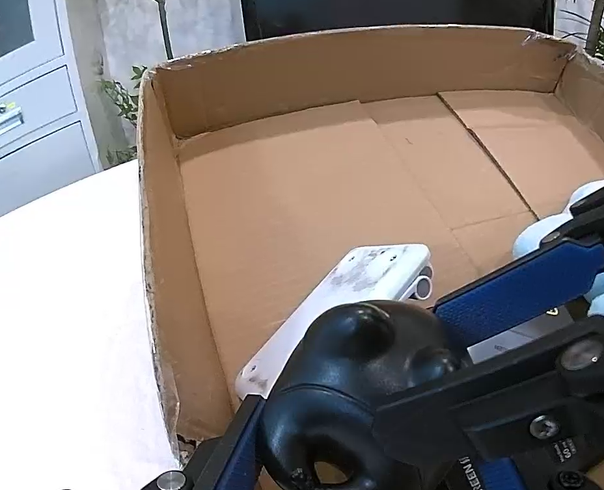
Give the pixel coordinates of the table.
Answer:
[12,349]

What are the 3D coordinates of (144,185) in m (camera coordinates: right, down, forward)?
(-0.075, -0.029, 0.178)

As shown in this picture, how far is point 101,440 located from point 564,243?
27.9 cm

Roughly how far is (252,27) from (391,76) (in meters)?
0.75

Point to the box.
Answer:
[162, 226]

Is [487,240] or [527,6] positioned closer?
[487,240]

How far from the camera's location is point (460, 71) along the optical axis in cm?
34.9

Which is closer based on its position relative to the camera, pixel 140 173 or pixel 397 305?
pixel 397 305

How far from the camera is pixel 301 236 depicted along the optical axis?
25.3 centimetres

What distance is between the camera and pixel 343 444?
86 mm

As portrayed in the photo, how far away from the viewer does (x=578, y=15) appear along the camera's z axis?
112.8 cm

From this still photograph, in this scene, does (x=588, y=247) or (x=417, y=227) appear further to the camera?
(x=417, y=227)

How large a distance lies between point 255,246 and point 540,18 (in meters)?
1.51

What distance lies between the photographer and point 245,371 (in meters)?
0.19

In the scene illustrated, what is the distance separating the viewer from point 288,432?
0.298ft

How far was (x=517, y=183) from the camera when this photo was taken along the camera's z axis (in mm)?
283

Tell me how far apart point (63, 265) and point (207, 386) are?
1.217 feet

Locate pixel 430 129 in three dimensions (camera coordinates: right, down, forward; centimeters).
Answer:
(10.8, -10.3, 32.5)

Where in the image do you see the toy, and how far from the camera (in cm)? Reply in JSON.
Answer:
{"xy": [357, 356], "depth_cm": 8.8}

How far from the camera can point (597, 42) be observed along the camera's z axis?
3.647ft
